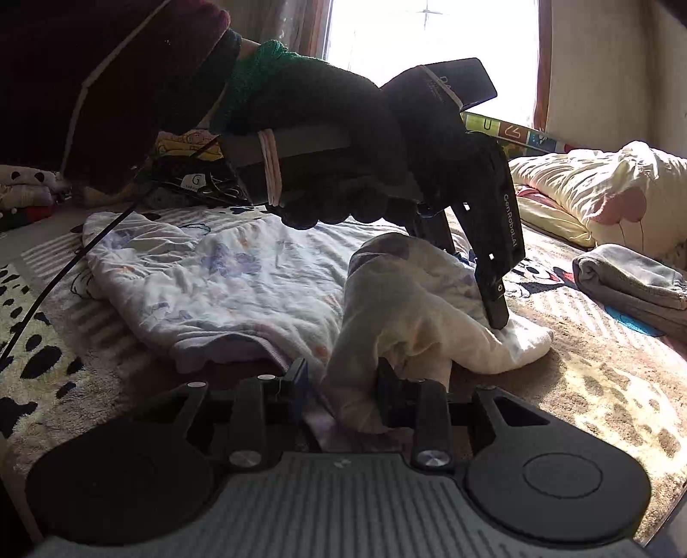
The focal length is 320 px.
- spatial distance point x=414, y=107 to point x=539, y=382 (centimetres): 20
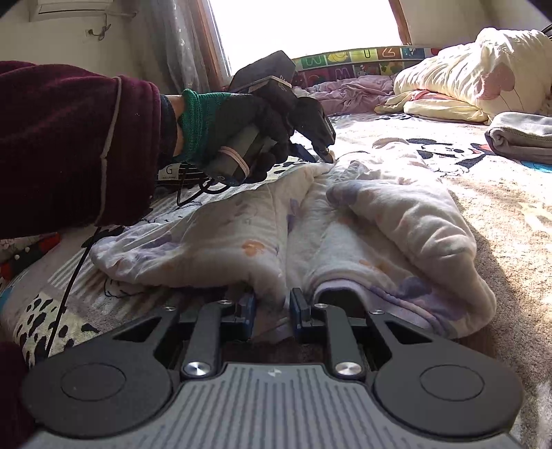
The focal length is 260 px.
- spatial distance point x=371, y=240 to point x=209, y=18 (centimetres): 230
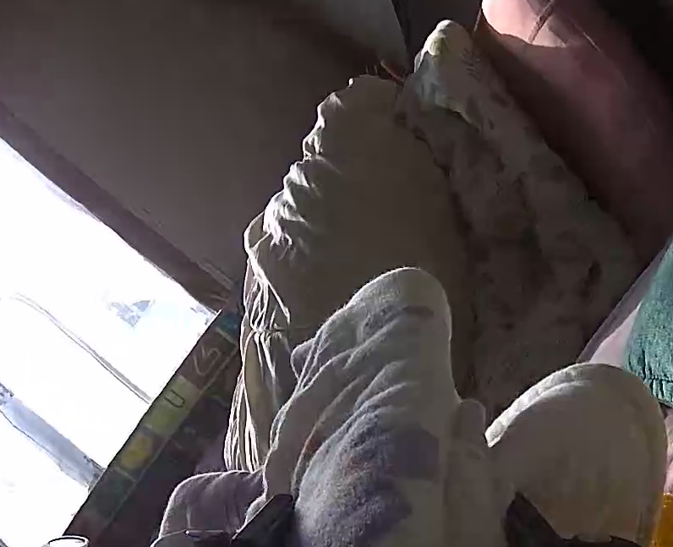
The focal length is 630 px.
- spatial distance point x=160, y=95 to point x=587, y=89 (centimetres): 146
